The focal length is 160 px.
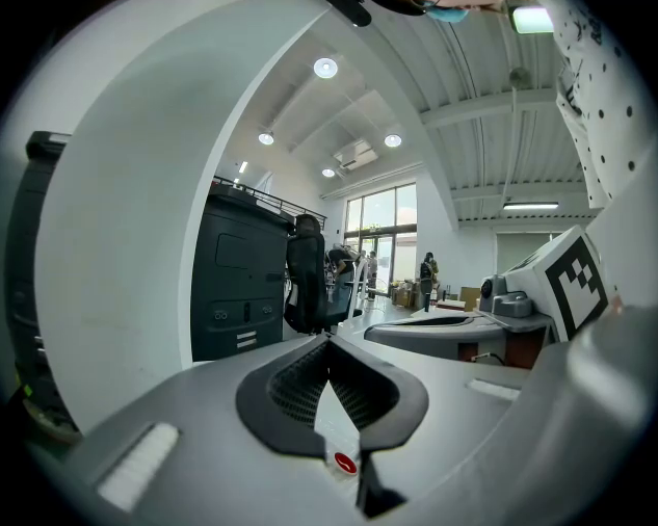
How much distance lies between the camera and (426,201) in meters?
4.211

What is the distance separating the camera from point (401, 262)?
4.798 meters

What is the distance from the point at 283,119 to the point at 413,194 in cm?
490.3

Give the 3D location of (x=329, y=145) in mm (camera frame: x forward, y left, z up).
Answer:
(4730, 7, 4160)

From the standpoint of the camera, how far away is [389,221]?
17.222ft

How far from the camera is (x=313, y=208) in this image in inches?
261.52

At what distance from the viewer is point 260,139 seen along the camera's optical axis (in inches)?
162.37

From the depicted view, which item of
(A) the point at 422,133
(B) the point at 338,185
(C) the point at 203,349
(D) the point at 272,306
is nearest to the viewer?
(C) the point at 203,349

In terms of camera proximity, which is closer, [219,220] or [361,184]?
[219,220]

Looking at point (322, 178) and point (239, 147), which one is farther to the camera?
point (322, 178)

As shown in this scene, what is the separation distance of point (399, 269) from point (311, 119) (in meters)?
5.554

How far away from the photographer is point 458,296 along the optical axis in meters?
3.476

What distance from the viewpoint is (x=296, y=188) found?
19.404 feet

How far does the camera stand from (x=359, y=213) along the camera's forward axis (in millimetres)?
6220

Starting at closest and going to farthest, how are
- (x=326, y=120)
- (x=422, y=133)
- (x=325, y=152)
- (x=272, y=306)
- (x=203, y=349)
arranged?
(x=203, y=349), (x=272, y=306), (x=422, y=133), (x=326, y=120), (x=325, y=152)

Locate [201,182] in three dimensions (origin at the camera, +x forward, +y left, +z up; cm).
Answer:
(14.2, 15.1, 9.4)

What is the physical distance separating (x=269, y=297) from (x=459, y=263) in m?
4.832

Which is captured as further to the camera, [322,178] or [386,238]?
[322,178]

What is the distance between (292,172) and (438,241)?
18.799 ft

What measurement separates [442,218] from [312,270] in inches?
184.54

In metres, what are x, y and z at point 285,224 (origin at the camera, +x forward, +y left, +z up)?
(0.757, 0.219, 0.196)

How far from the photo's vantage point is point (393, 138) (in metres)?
3.568

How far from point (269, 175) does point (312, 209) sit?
2284 millimetres
